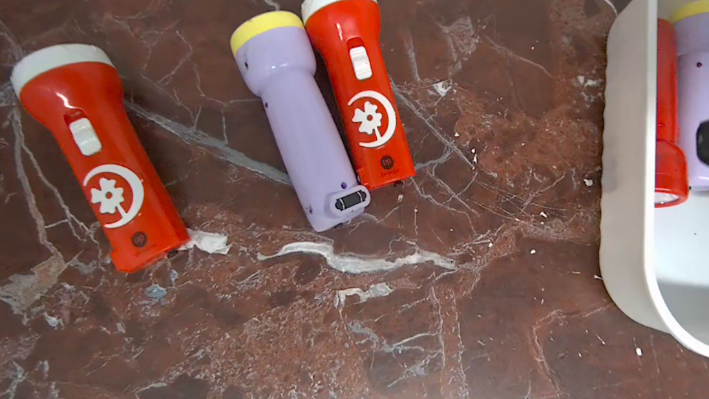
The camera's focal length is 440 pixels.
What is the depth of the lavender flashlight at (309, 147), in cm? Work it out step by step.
True size ≈ 12.0 cm
Edge pixels: (258, 16), (339, 223)
Size in pixels = √((339 - 258)² + (223 - 16)²) = 222 px
Depth = focal length × true size / size in pixels = 440 × 12.0 / 222 = 23.8 cm
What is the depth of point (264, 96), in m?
0.257
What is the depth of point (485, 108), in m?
0.310
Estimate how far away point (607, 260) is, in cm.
28.9
